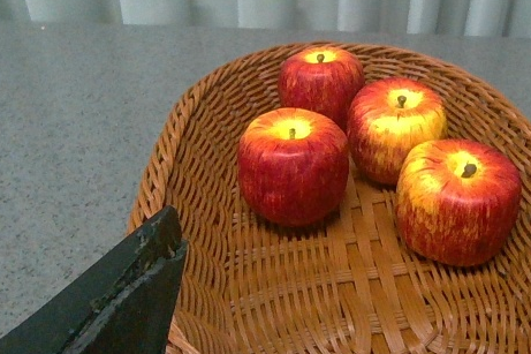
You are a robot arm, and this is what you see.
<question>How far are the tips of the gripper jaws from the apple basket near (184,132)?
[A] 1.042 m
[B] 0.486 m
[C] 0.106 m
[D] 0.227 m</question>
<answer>[D] 0.227 m</answer>
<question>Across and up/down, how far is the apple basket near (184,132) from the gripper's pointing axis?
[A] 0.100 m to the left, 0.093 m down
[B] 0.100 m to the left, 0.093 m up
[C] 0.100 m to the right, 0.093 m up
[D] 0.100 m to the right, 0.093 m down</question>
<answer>[A] 0.100 m to the left, 0.093 m down</answer>
